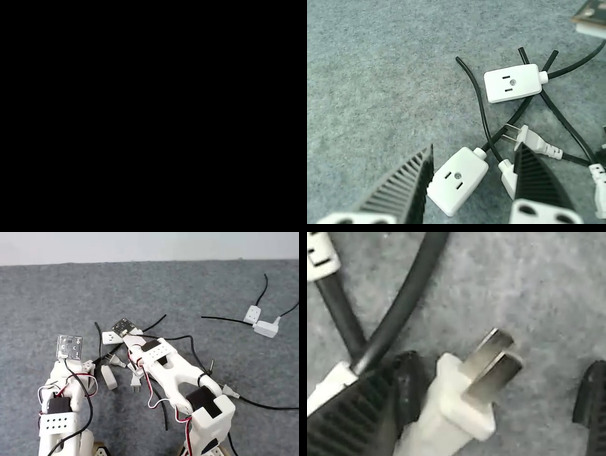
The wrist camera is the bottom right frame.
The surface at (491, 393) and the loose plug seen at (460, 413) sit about 0.9 cm from each other.
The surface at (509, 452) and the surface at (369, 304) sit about 5.6 cm from each other.
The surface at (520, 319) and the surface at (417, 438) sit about 3.9 cm from each other.
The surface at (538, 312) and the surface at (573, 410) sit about 2.8 cm from each other.
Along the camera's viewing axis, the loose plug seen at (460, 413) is 10.2 cm out.
